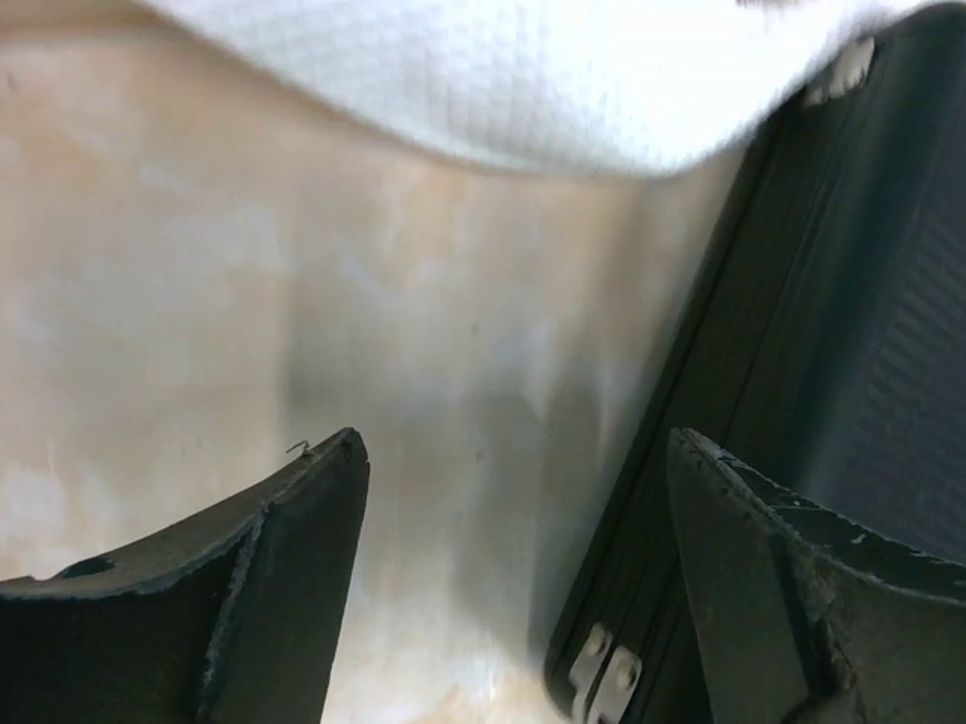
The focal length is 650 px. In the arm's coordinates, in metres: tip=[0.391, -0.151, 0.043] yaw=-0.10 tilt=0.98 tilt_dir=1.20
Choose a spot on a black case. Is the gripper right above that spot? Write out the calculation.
Black case: pixel (930, 234)
Going straight down, the gripper lands at: (476, 439)
Offset right in the picture: about 0.090 m
Offset up in the picture: about 0.049 m
Picture right, in the arm's axes = (cos(yaw), sin(yaw)) = (cos(-0.10), sin(-0.10)) = (0.995, -0.100)
Picture up, in the arm's axes = (-sin(yaw), cos(yaw)) = (0.100, 0.995)
Move = offset right * picture right + offset up * picture up = 0.090 * (0.995, -0.100) + 0.049 * (0.100, 0.995) = (0.094, 0.040) m
New position = tip + move = (0.391, -0.151) + (0.094, 0.040) = (0.485, -0.111) m
Length of the move = sqrt(0.094^2 + 0.040^2) = 0.102 m
Lined up (within 0.02 m)? 0.102 >= 0.02, so no
